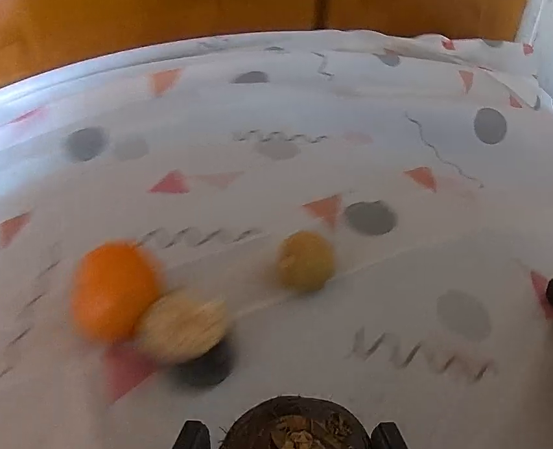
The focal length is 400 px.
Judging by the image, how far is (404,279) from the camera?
0.186 meters

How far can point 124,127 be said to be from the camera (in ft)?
0.890

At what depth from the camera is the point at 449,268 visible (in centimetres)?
19.4

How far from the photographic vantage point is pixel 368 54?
33.9 centimetres

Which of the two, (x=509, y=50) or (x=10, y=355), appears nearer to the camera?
(x=10, y=355)

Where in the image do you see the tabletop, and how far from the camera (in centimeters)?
(422, 276), 18.8 centimeters

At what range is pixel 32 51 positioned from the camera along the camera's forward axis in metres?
0.317

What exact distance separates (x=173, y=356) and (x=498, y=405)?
5.21 inches

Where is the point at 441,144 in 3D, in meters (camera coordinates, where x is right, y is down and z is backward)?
(0.125, -0.067, -0.288)

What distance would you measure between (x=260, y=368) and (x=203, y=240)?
0.078 meters

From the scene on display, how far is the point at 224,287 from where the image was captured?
17.7cm

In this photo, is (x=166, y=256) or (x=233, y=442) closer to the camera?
(x=233, y=442)

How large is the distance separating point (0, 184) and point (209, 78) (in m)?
0.172

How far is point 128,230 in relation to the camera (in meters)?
0.204

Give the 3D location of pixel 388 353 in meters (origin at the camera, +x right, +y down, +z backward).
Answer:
(0.047, 0.052, -0.154)

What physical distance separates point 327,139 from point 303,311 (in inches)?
6.10

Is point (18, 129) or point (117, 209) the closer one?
point (117, 209)

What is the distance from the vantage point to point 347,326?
164 mm
